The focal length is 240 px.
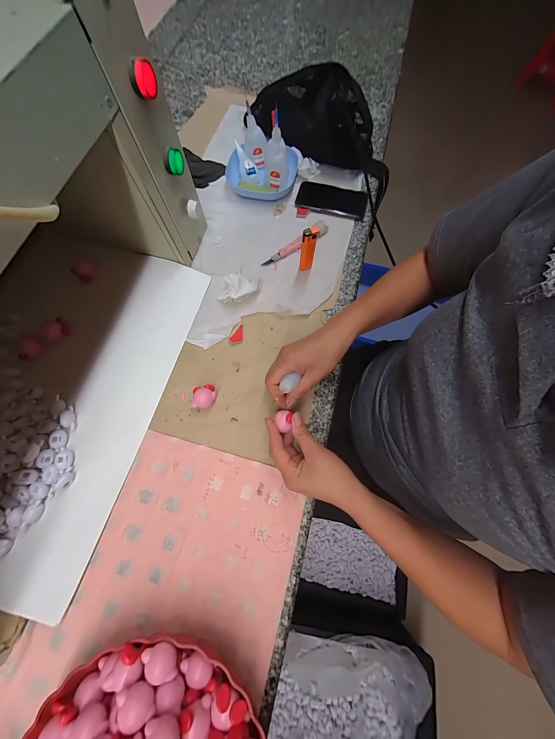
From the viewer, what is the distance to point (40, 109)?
189 mm

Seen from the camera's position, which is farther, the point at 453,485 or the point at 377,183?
the point at 377,183

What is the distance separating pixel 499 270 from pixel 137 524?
494 mm

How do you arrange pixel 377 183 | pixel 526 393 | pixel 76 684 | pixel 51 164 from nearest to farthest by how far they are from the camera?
pixel 526 393, pixel 51 164, pixel 76 684, pixel 377 183

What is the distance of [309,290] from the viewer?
429mm

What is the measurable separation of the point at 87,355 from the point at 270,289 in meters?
0.313

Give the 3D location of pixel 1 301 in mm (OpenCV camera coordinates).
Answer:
(-434, -108, 386)

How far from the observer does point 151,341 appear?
1.335 ft

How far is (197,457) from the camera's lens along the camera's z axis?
353 millimetres

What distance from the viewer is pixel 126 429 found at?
0.366 meters

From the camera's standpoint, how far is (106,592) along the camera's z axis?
30.8 cm

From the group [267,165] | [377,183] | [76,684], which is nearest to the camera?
[76,684]

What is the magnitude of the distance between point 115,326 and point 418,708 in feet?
3.672

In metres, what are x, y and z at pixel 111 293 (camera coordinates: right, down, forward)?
(-0.282, -0.129, 0.418)

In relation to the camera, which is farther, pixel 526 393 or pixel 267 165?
pixel 267 165

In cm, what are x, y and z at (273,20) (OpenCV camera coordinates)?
(-1.3, -100.2, 70.3)

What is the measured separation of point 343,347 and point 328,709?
1.146 metres

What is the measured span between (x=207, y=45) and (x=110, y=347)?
0.916m

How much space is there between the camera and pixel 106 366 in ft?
1.256

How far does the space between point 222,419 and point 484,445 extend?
1.006 ft

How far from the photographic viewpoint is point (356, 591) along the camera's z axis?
0.855m

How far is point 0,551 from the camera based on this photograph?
0.967 feet

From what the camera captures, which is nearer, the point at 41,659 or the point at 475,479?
the point at 475,479
